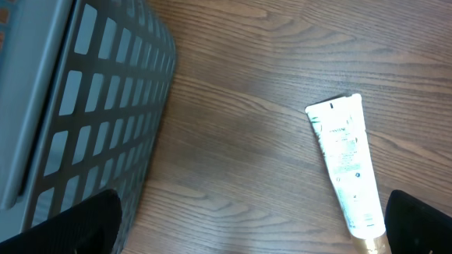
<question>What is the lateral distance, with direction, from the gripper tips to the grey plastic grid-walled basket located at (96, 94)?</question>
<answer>10.1 centimeters to the left to line up with the grey plastic grid-walled basket located at (96, 94).</answer>
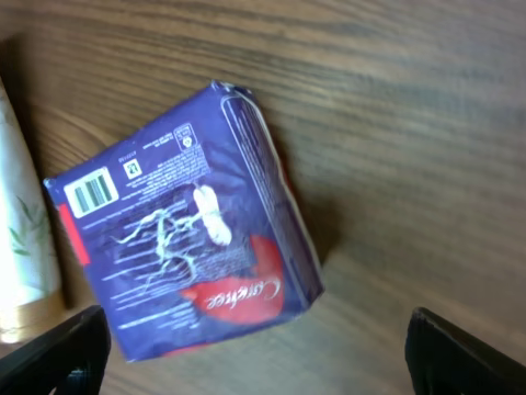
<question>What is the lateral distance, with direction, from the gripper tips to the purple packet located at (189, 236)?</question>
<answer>3.3 centimeters to the left to line up with the purple packet located at (189, 236).</answer>
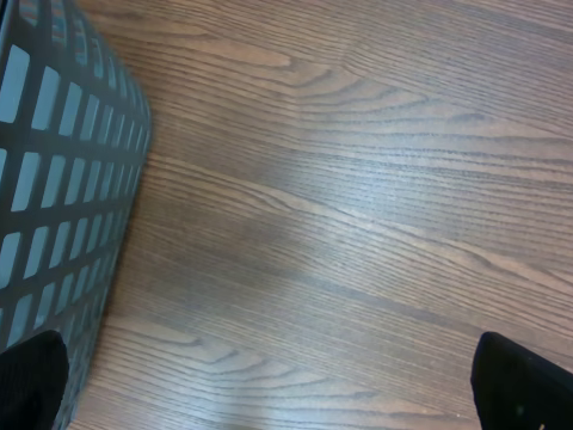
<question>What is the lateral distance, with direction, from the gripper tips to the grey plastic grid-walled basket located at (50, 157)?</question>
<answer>9.8 centimeters to the left to line up with the grey plastic grid-walled basket located at (50, 157).</answer>
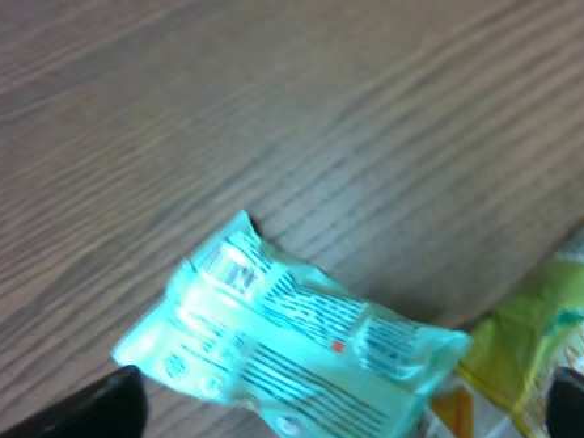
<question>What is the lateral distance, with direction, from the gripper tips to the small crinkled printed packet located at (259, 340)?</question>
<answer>3.5 centimeters to the left to line up with the small crinkled printed packet located at (259, 340).</answer>
